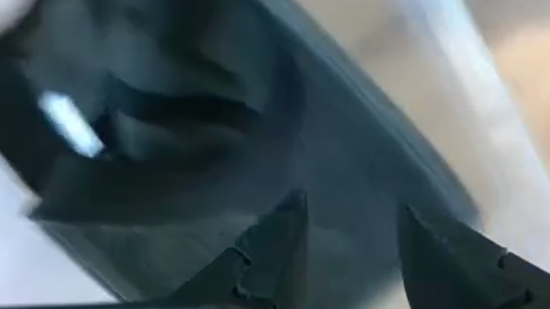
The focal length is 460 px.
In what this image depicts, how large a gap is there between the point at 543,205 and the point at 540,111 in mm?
66

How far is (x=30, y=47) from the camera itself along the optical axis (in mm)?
239

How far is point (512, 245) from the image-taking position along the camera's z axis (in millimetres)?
303

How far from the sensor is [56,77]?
0.237 meters

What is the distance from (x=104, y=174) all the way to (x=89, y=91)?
0.043 m

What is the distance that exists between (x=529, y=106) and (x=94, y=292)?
0.974 feet

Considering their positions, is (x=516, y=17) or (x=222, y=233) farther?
(x=516, y=17)

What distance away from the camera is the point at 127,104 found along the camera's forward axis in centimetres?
20.6

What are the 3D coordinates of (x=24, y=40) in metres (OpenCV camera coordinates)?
(-0.126, -0.059, 0.240)

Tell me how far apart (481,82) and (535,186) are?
84 mm

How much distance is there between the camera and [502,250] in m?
0.074

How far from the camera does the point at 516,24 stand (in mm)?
292

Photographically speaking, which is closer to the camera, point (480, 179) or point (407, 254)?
point (407, 254)

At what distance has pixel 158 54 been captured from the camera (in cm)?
19.7

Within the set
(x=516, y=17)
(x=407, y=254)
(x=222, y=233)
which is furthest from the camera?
(x=516, y=17)

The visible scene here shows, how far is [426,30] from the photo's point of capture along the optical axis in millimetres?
283

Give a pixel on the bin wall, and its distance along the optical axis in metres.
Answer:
[469,44], 0.288 metres

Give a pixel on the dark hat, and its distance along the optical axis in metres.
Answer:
(145, 117), 0.207 metres

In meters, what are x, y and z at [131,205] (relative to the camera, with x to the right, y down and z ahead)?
(-0.064, 0.023, 0.214)
